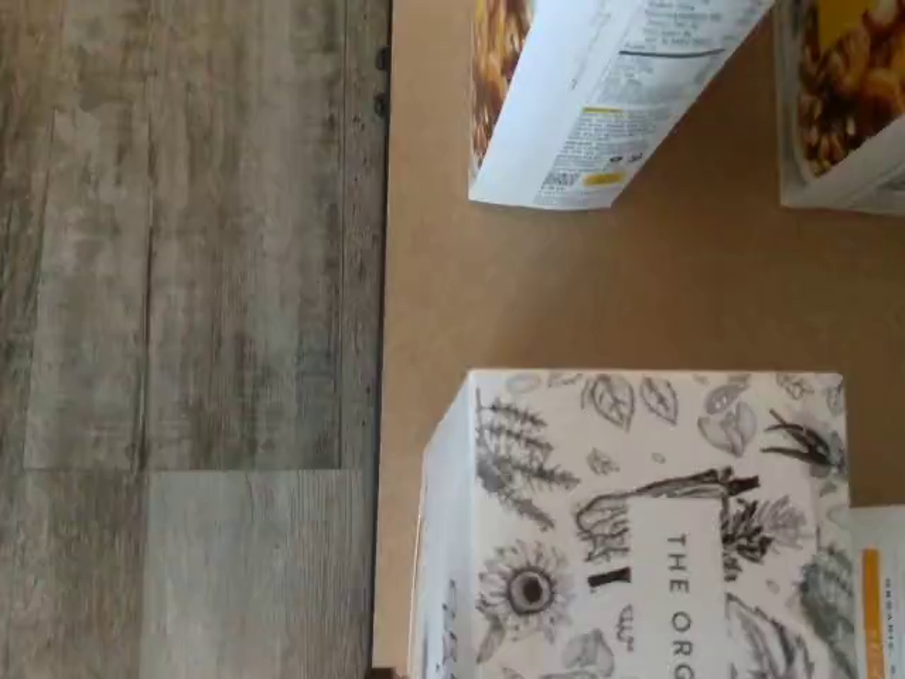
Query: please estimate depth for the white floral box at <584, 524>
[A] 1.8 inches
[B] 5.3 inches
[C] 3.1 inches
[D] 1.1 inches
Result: [B] 5.3 inches
